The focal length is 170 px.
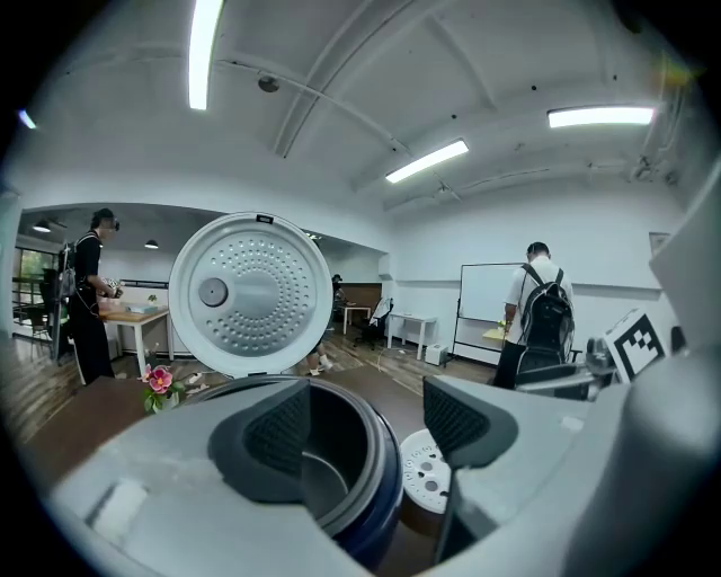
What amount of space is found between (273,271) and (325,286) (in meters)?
0.095

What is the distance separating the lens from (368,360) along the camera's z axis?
268.3cm

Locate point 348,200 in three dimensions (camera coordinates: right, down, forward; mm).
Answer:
(-357, -1910, 3162)

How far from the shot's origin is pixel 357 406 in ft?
0.625

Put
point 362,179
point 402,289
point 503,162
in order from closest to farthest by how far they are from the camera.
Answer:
point 503,162, point 362,179, point 402,289

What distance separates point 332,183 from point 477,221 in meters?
2.739

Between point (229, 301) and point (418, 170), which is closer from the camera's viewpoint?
point (229, 301)

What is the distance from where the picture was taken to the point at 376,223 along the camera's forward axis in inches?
143.36

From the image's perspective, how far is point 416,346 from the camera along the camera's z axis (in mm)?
3446

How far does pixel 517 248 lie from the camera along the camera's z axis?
2029 mm

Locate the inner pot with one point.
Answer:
(322, 477)

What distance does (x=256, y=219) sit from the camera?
23.3 cm

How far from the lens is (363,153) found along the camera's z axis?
233.3 centimetres

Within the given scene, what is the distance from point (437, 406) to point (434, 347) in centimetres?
297.1

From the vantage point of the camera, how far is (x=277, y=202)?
2375 millimetres

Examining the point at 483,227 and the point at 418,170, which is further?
the point at 483,227

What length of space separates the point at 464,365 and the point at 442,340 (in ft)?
2.074

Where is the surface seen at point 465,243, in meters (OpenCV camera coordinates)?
(1.745, -0.889, 2.675)
